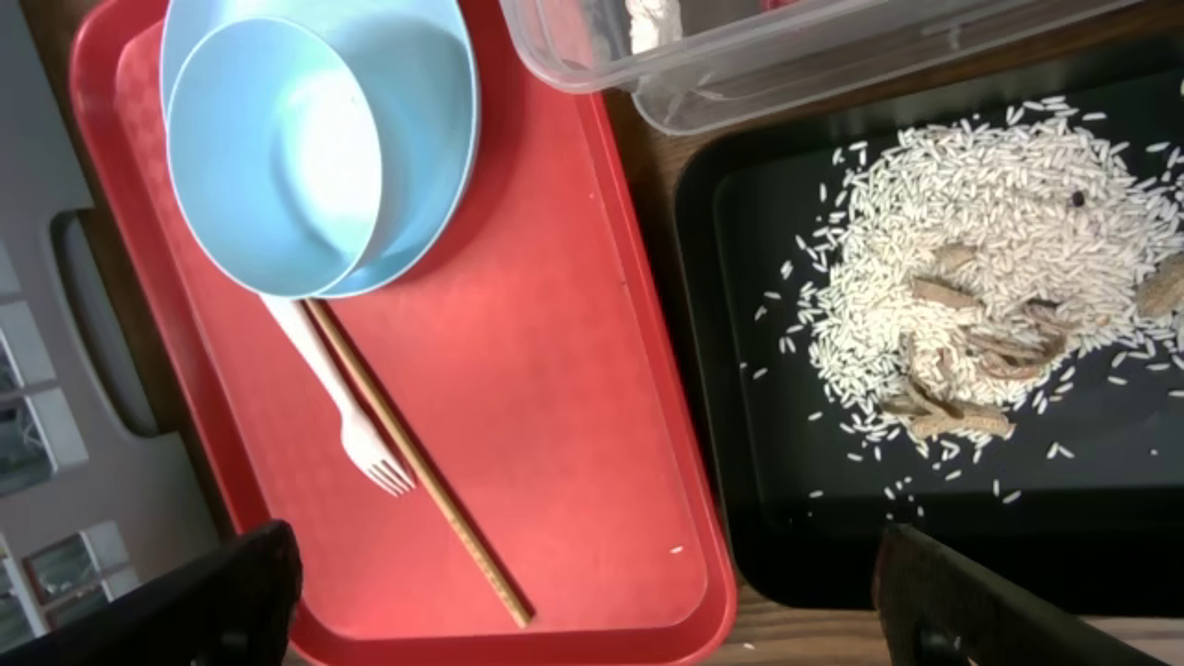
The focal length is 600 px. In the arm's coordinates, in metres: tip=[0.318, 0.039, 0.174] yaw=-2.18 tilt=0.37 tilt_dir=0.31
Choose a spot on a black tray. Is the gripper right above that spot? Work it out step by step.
Black tray: pixel (1083, 542)
Going straight down, the gripper lands at: (701, 347)
Error right in the picture: about 0.147 m
Error up in the picture: about -0.074 m
Picture right, in the arm's axes = (cos(yaw), sin(yaw)) = (cos(-2.18), sin(-2.18)) = (-0.572, -0.820)
Picture up, in the arm's axes = (-sin(yaw), cos(yaw)) = (0.820, -0.572)
Move = error right * picture right + error up * picture up = 0.147 * (-0.572, -0.820) + (-0.074) * (0.820, -0.572) = (-0.145, -0.078) m
Goal = tip + move = (0.318, 0.039) + (-0.145, -0.078) = (0.173, -0.039) m
Length of the move = sqrt((-0.145)^2 + (-0.078)^2) = 0.165 m
Lined up (within 0.02 m)? 0.165 >= 0.02, so no
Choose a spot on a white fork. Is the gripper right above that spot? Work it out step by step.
White fork: pixel (367, 452)
Going straight down, the gripper lands at: (701, 347)
Error right in the picture: about -0.184 m
Error up in the picture: about -0.079 m
Picture right, in the arm's axes = (cos(yaw), sin(yaw)) = (cos(-2.18), sin(-2.18)) = (-0.572, -0.820)
Picture up, in the arm's axes = (-sin(yaw), cos(yaw)) = (0.820, -0.572)
Move = error right * picture right + error up * picture up = -0.184 * (-0.572, -0.820) + (-0.079) * (0.820, -0.572) = (0.040, 0.196) m
Goal = tip + move = (0.318, 0.039) + (0.040, 0.196) = (0.358, 0.235) m
Length of the move = sqrt(0.040^2 + 0.196^2) = 0.200 m
Lined up (within 0.02 m)? 0.200 >= 0.02, so no
